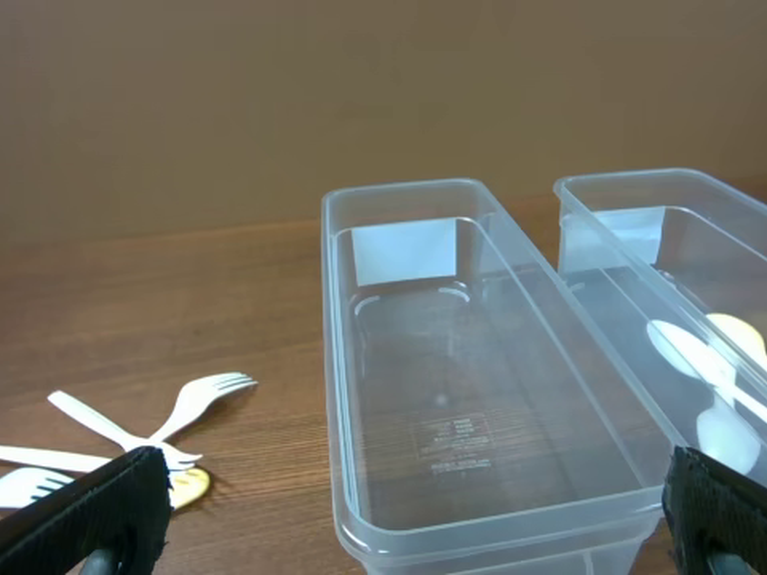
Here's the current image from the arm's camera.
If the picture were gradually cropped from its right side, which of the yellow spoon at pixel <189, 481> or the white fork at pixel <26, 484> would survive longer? the white fork
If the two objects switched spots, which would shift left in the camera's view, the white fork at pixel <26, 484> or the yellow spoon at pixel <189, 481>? the yellow spoon
